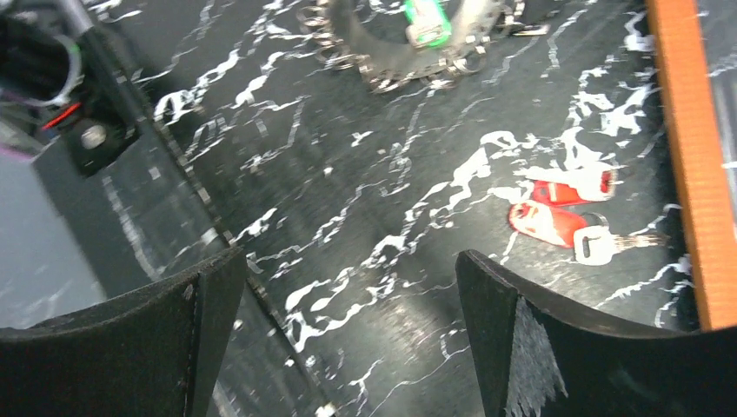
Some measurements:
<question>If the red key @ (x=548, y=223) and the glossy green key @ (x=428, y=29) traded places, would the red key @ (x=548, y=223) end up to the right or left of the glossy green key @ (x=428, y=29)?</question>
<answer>left</answer>
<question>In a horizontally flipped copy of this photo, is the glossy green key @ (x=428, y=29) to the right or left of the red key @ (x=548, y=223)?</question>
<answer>right</answer>
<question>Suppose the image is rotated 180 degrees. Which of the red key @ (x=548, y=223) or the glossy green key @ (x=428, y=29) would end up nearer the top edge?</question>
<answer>the red key</answer>
